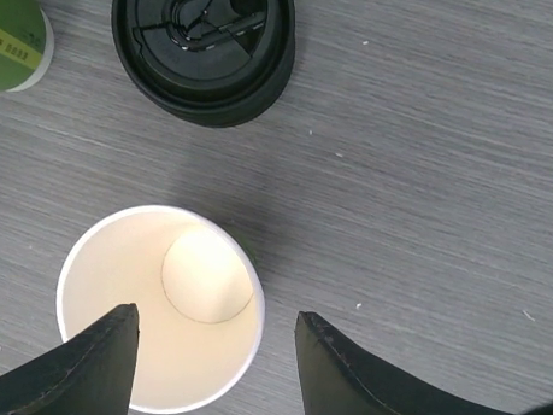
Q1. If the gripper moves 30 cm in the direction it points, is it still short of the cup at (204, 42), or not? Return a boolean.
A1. false

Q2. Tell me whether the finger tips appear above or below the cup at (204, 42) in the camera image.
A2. below

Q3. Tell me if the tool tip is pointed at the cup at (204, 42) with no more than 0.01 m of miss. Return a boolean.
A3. false

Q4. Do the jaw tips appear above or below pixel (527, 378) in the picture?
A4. above

